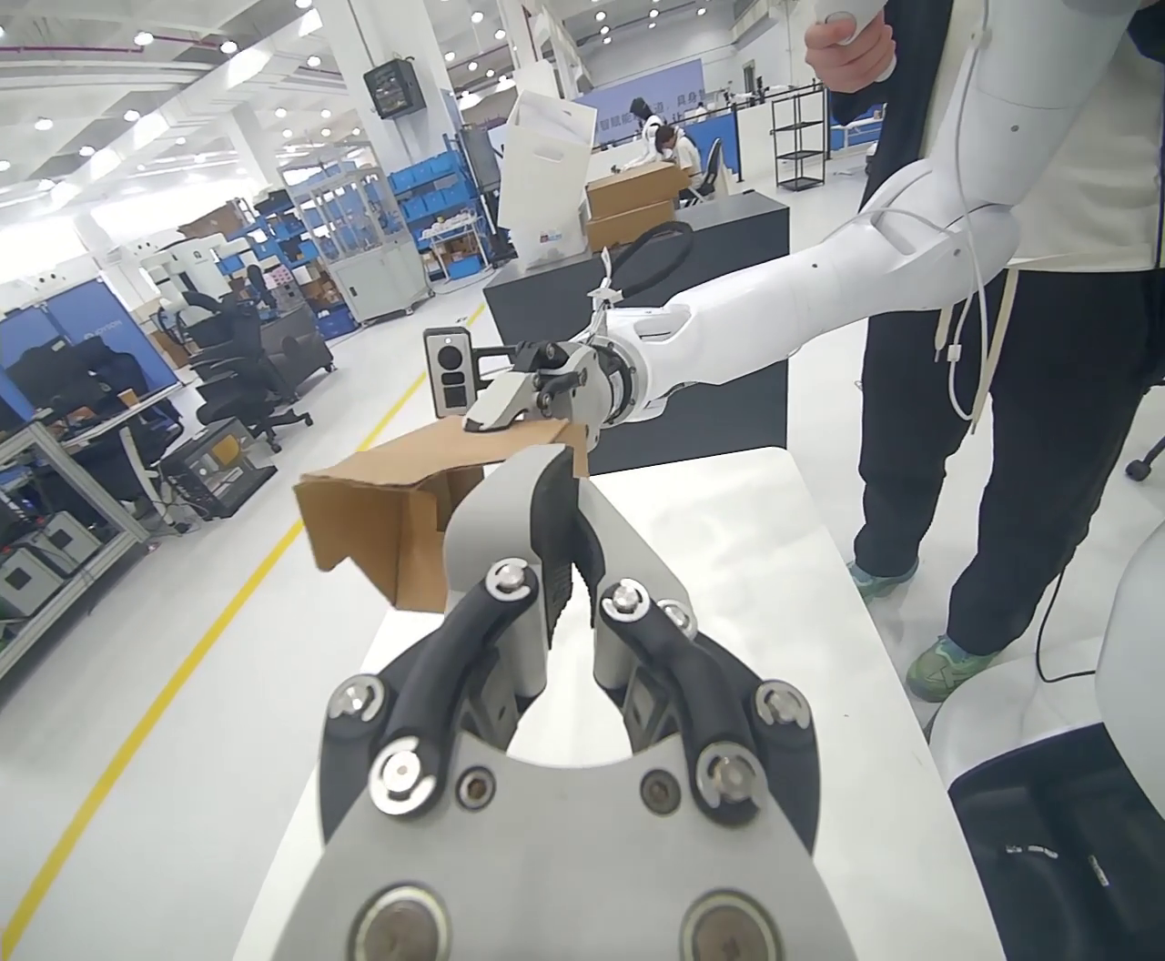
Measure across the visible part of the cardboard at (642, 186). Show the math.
True size ≈ 22.9 cm
Edge pixels: (589, 200), (686, 175)
Apparent size = sqrt((686 - 589)^2 + (200 - 175)^2) = 100 px
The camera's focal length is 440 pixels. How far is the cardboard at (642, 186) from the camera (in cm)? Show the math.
Depth = focal length * true size / apparent size = 440 * 22.9 / 100 = 100.8 cm
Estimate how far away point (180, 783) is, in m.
1.223
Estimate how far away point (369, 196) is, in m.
5.434
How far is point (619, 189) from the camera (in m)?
0.991
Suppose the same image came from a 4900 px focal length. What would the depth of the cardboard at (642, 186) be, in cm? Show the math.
Depth = focal length * true size / apparent size = 4900 * 22.9 / 100 = 1122.1 cm
